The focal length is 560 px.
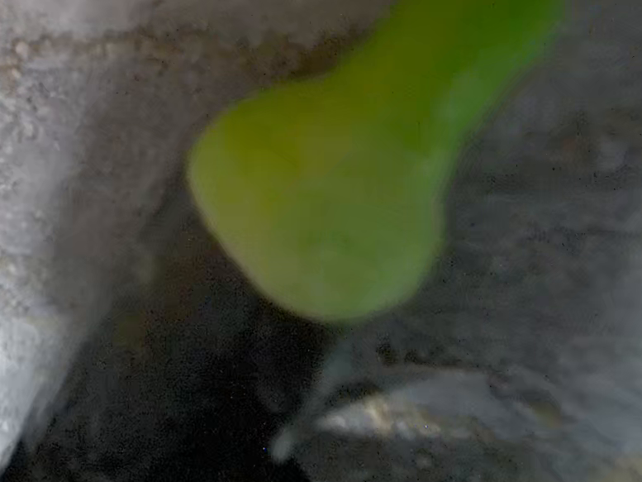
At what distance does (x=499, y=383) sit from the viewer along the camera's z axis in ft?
0.293

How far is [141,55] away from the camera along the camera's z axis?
0.075 meters

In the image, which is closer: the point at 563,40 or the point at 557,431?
the point at 563,40

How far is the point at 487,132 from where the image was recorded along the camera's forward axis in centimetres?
7.4

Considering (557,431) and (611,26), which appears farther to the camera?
(557,431)

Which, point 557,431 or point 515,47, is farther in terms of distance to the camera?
point 557,431

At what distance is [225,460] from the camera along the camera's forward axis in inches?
2.91

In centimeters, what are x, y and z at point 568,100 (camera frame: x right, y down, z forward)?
(2.5, -1.5, 7.2)

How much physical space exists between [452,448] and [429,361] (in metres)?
0.013

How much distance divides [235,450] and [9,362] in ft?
0.208

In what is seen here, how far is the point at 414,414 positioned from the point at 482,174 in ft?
0.116

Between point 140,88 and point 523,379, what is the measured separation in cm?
6.1

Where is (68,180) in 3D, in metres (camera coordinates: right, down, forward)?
(-0.042, -0.009, 0.087)

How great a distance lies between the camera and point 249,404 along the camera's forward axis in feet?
0.237

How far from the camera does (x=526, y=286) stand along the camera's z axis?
0.083 m

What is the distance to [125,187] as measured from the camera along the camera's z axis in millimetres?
86

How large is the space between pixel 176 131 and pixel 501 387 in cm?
5.3

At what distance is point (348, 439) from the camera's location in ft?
0.324

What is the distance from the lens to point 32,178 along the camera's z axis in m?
0.088

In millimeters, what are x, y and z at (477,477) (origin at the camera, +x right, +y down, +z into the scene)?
(19, 30, 97)

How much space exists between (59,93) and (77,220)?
0.070 feet
